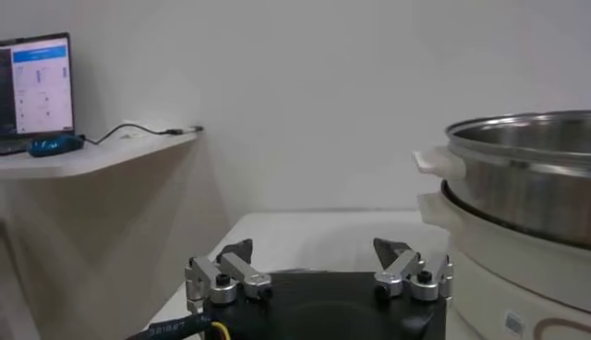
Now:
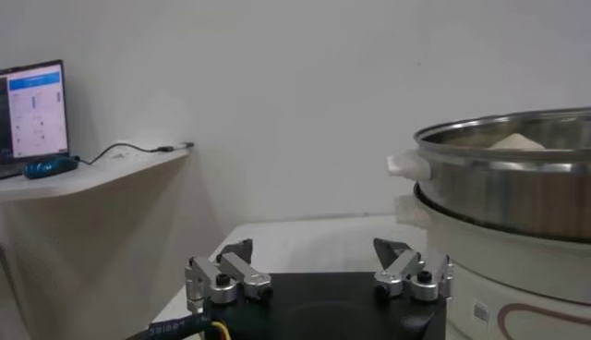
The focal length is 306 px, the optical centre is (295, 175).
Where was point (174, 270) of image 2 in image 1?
[177, 259]
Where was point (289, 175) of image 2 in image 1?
[300, 164]
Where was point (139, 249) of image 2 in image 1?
[143, 233]
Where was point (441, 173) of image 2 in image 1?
[477, 172]
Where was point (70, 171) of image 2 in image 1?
[76, 150]
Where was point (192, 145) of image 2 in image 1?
[202, 129]
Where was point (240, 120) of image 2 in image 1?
[252, 105]
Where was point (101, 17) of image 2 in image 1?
out of view
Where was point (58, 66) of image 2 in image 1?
[65, 40]
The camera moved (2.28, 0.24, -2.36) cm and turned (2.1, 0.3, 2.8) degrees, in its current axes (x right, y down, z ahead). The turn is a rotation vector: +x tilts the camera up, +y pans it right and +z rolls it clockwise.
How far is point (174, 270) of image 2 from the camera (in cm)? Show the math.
In image 1: (177, 259)
Lens distortion: small
Without the rotation = (177, 259) rotated by (-2.1, -0.3, -2.8) degrees = (178, 277)
Parallax in y = 277 - 270 = 7 px, too small to triangulate
Depth ≈ 86.9 cm
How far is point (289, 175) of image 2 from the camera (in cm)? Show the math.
In image 1: (300, 164)
Lens distortion: small
Without the rotation = (300, 164) rotated by (-2.1, -0.3, -2.8) degrees = (298, 175)
Parallax in x = 298 - 289 = 9 px, too small to triangulate
Depth ≈ 73.8 cm
